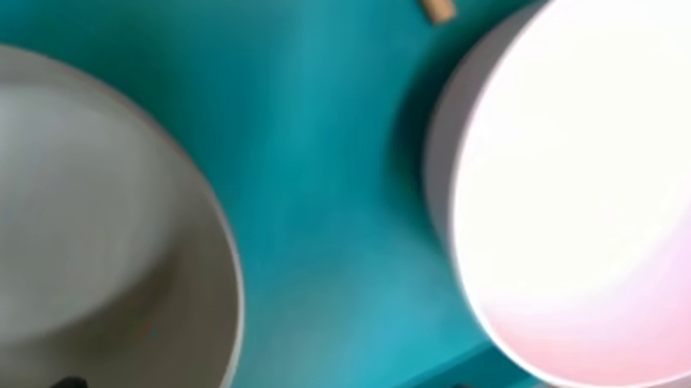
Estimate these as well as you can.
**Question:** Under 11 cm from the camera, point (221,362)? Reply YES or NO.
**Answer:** NO.

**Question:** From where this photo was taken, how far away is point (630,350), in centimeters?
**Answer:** 18.1 cm.

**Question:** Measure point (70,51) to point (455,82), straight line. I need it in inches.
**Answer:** 4.4 in.

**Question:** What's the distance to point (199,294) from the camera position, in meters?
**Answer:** 0.158 m.

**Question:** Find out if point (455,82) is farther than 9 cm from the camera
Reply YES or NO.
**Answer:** YES.

